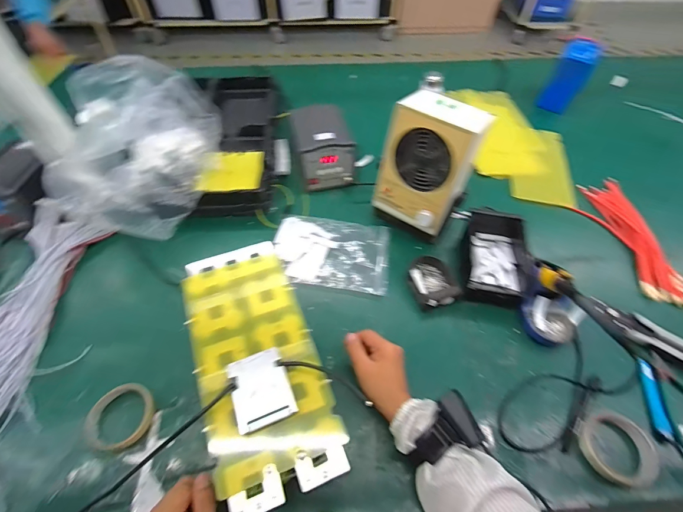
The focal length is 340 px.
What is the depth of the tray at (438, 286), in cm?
63.2
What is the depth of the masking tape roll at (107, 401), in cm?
49.5
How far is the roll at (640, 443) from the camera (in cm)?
48.8
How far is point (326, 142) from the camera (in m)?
0.72
